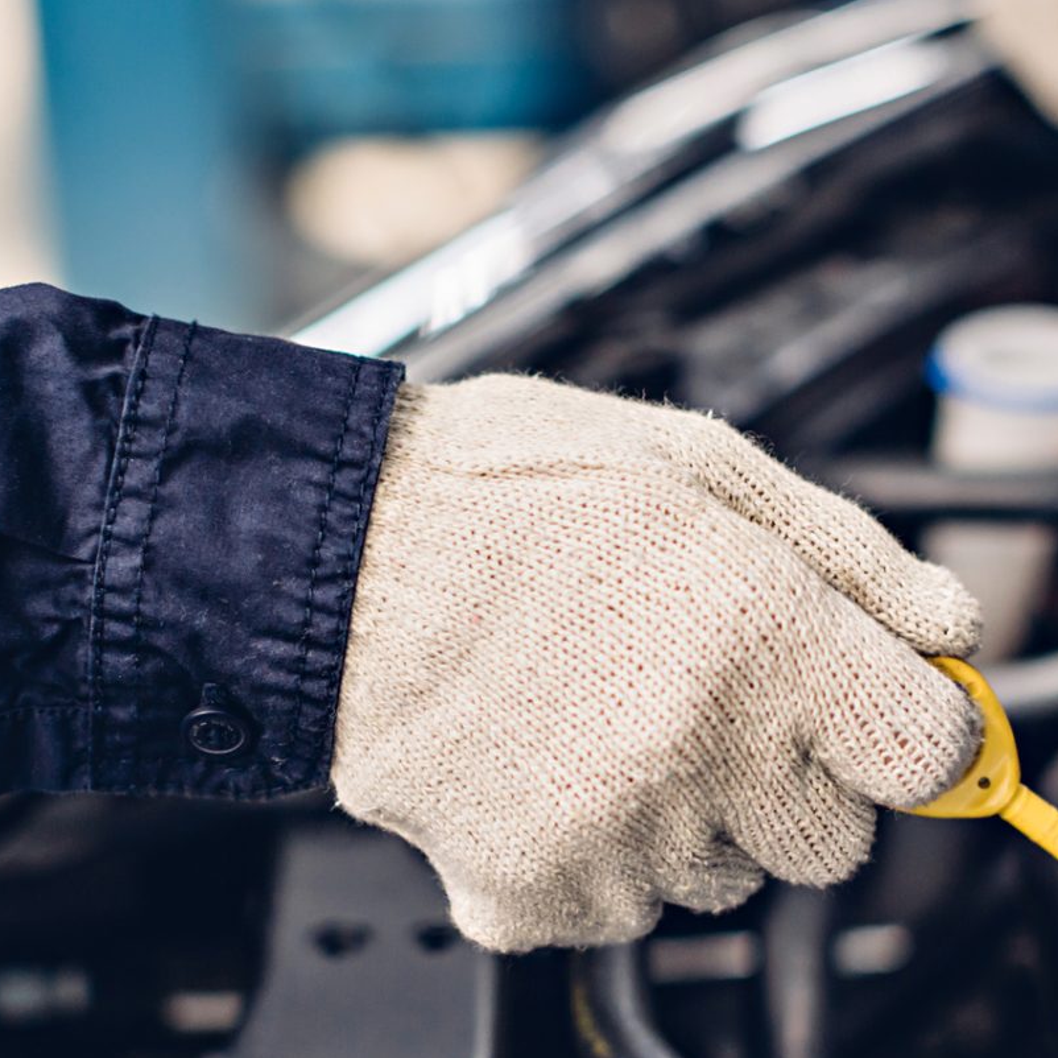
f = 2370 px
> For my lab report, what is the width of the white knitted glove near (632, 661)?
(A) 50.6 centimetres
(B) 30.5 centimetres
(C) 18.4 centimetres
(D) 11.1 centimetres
(D) 11.1 centimetres
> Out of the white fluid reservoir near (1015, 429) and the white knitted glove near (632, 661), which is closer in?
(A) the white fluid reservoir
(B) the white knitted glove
(B) the white knitted glove
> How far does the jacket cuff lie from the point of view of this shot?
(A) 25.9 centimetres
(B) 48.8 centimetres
(B) 48.8 centimetres
